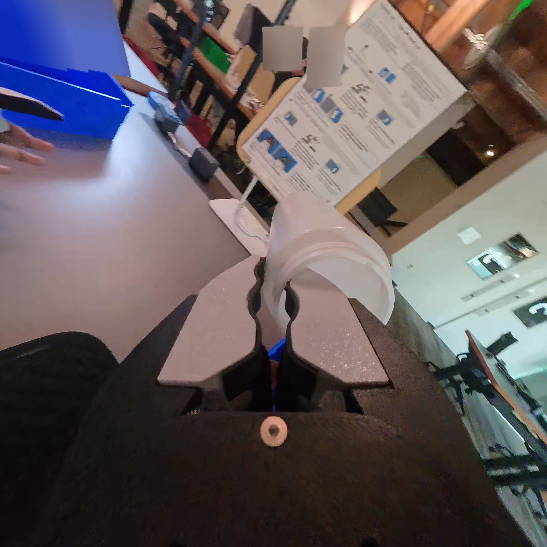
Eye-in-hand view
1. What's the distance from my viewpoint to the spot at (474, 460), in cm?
5.0 cm
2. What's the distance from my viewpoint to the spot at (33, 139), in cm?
28.6 cm
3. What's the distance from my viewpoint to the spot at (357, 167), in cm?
55.1 cm
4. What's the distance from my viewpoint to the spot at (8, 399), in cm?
21.0 cm
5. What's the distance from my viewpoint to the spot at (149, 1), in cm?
302.9 cm
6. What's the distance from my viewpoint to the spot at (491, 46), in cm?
279.9 cm
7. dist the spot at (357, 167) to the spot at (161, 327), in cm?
59.5 cm
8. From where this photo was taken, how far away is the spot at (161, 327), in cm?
8.1 cm
